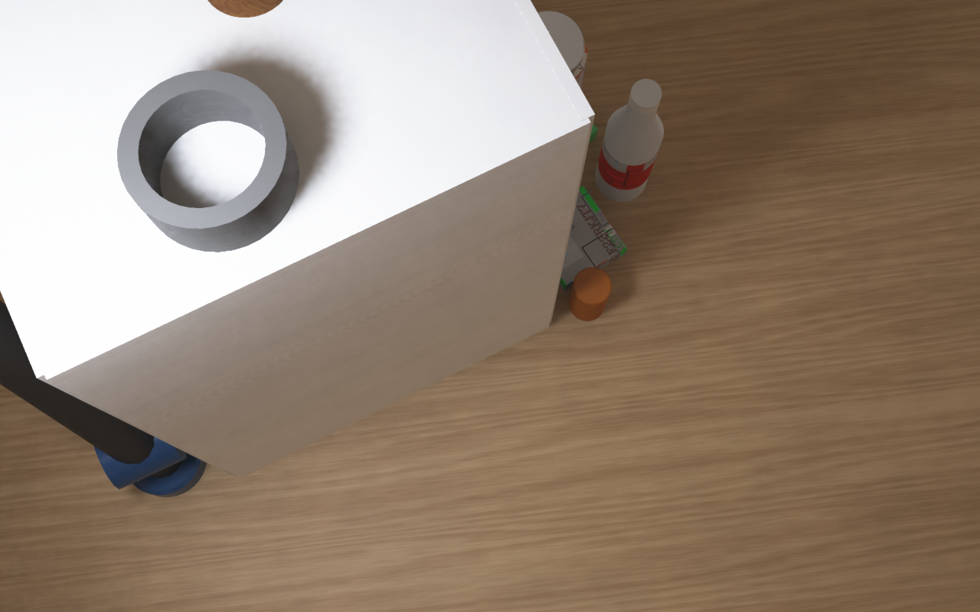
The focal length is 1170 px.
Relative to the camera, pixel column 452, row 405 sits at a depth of 1.30 metres.
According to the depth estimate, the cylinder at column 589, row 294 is 1.25 metres from the camera.
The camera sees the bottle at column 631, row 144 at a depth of 1.20 metres.
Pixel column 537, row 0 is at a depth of 1.42 metres.
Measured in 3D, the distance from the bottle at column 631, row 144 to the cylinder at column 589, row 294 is 0.16 metres.
